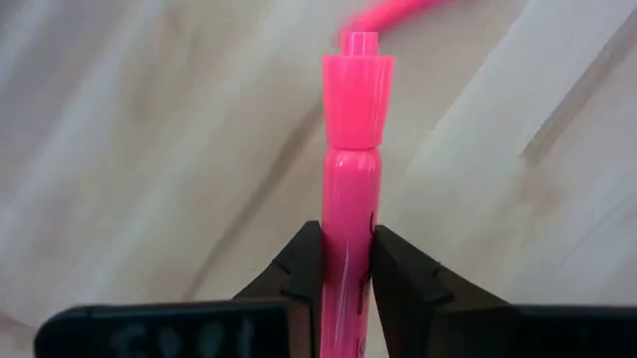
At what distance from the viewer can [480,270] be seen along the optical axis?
0.159 meters

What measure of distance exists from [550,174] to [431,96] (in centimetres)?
7.3

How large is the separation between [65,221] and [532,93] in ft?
0.698

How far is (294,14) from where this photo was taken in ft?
0.428

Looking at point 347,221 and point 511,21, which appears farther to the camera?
point 511,21

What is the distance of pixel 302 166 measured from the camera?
5.51 inches

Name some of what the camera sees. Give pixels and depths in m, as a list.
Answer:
- pink highlighter (350,199): 0.089 m

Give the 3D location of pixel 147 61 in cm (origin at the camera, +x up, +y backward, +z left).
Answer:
(4.8, -12.7, 6.9)

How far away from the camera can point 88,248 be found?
134 millimetres

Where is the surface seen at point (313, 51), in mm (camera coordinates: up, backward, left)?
(55, -133, 3)

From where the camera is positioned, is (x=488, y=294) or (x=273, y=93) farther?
(x=273, y=93)

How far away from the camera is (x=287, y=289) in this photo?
63mm

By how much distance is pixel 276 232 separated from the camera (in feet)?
0.468

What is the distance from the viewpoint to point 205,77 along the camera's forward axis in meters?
0.130

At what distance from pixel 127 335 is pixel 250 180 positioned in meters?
0.104

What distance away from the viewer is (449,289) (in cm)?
6.4

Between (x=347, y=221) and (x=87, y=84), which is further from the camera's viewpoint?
(x=87, y=84)

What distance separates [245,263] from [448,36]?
0.134 m
